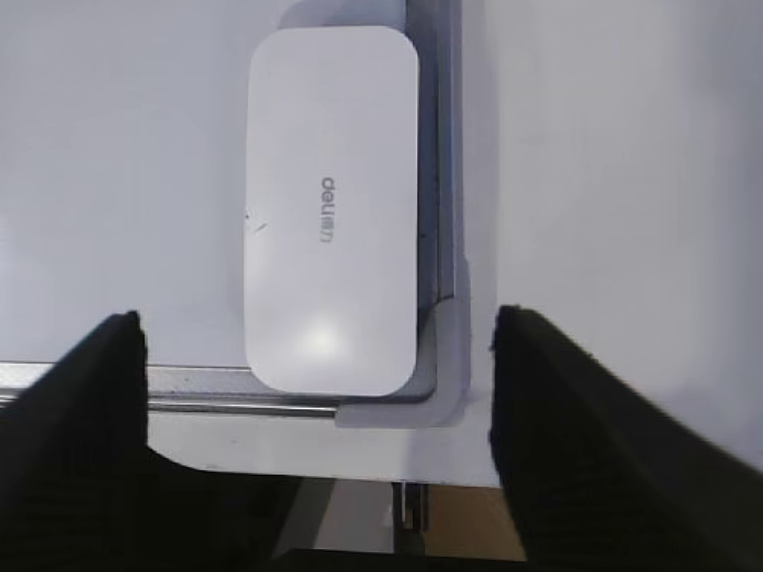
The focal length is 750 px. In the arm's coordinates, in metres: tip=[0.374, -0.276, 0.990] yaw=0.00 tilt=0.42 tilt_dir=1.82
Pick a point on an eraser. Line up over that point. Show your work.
Eraser: pixel (332, 207)
Going straight down, the gripper lands at: (351, 268)
Offset right in the picture ≈ -0.006 m
Offset up in the picture ≈ 0.021 m
Picture right, in the arm's axes = (cos(yaw), sin(yaw)) = (cos(0.00), sin(0.00)) = (1.000, 0.000)
Picture up, in the arm's axes = (-sin(yaw), cos(yaw)) = (0.000, 1.000)
Move = offset right × picture right + offset up × picture up = -0.006 × (1.000, 0.000) + 0.021 × (0.000, 1.000) = (-0.006, 0.021) m
Target = tip + move = (0.374, -0.276) + (-0.006, 0.021) = (0.368, -0.255) m
Distance to move = √((-0.006)² + 0.021²) = 0.022 m
Lined up before moving (within 0.02 m)? 0.022 ≥ 0.02, so no
